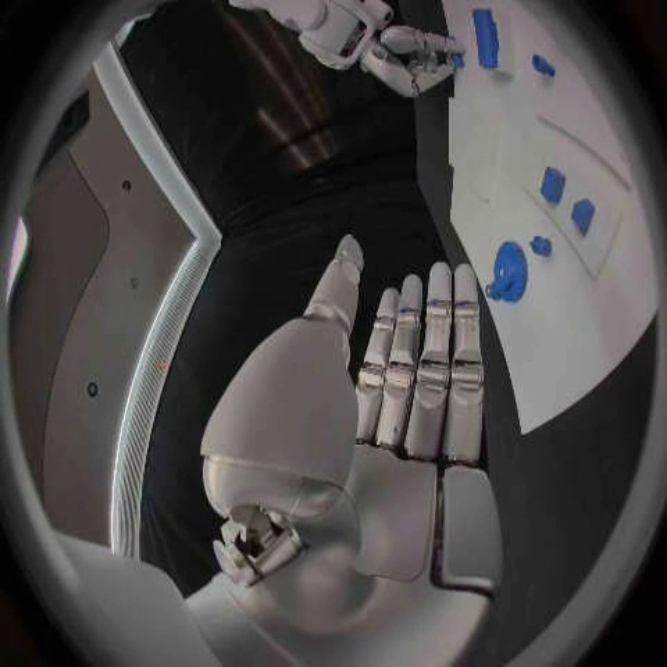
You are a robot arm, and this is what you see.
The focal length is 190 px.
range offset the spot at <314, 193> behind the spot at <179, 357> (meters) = 0.225
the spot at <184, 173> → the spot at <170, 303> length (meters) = 0.992
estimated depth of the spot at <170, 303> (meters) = 1.067
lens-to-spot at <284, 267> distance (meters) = 1.074
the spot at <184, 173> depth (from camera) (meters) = 1.148
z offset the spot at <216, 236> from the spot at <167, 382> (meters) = 0.483
